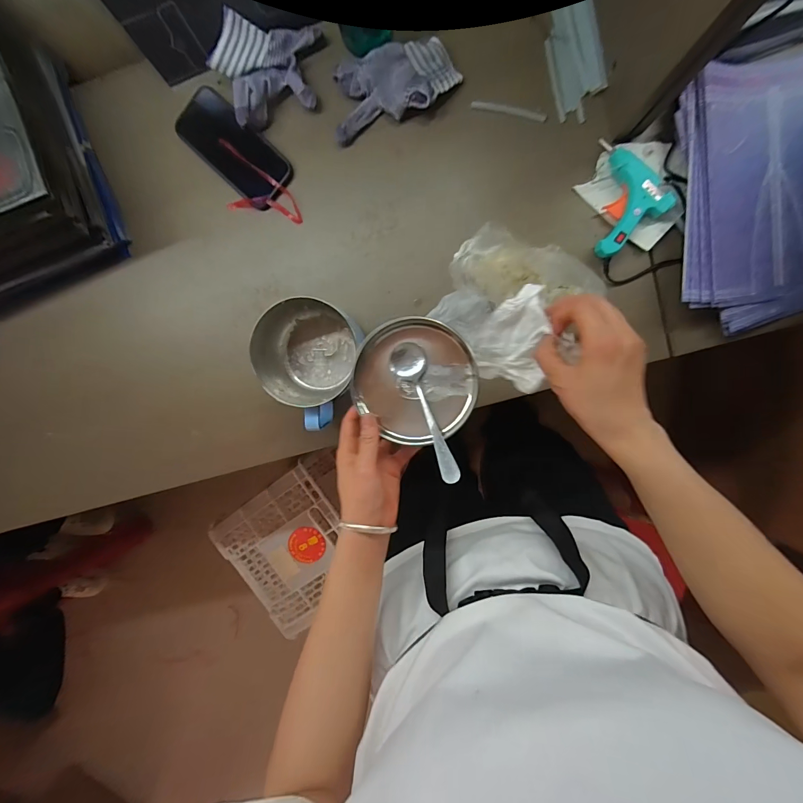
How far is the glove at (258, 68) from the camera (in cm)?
48.0
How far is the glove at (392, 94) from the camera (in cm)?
47.9
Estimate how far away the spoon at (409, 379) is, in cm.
38.1
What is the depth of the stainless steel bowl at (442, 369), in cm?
39.8
